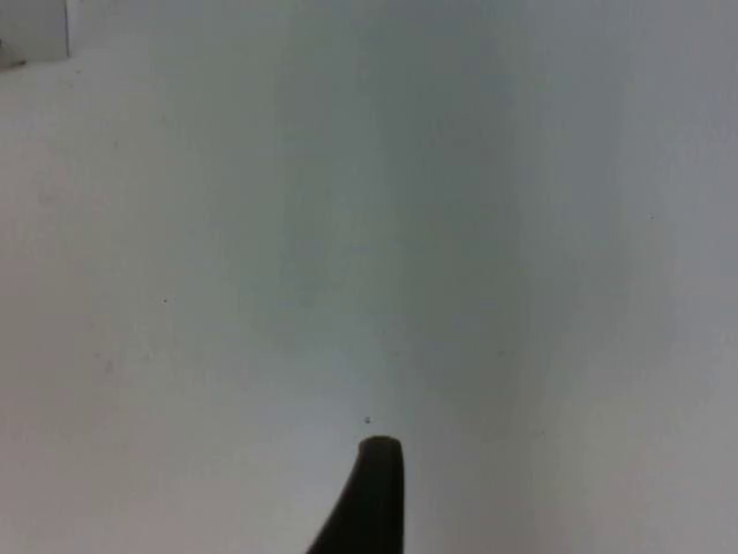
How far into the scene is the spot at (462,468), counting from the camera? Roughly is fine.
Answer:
12 in
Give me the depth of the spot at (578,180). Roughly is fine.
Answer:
12 in
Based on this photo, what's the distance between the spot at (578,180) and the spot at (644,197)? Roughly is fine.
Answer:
1 in
